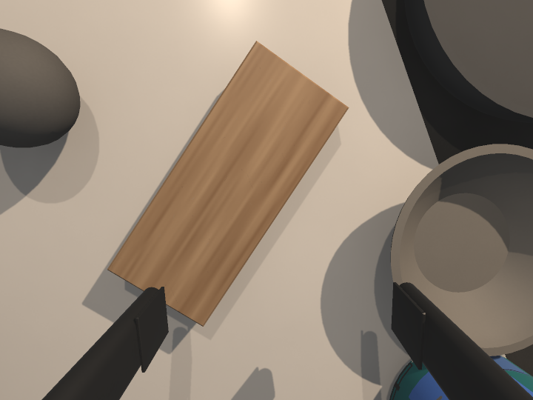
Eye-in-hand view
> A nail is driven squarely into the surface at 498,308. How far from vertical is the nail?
42 deg
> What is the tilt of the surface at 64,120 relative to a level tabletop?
90 deg
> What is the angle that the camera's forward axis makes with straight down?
6 deg
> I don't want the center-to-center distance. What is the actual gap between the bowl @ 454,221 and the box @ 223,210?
43 mm
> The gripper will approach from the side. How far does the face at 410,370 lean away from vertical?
0 deg
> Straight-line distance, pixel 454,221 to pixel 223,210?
117 mm
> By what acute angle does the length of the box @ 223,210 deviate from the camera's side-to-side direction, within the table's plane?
56 deg
